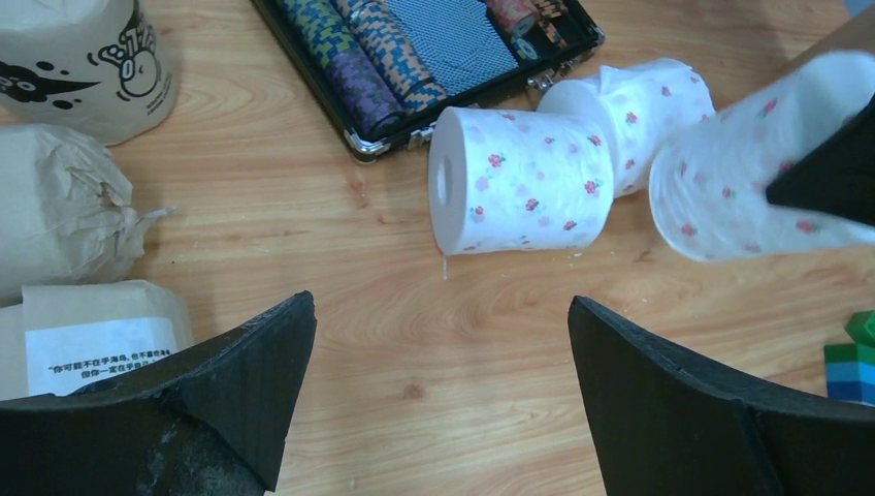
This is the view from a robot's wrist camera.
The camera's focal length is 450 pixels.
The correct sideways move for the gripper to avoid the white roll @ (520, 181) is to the left.
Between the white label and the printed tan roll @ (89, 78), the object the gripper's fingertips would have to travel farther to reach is the printed tan roll.
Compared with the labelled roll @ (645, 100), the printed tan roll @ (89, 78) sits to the left in the photo.
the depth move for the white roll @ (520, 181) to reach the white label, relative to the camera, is closer
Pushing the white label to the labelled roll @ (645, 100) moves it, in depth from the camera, farther
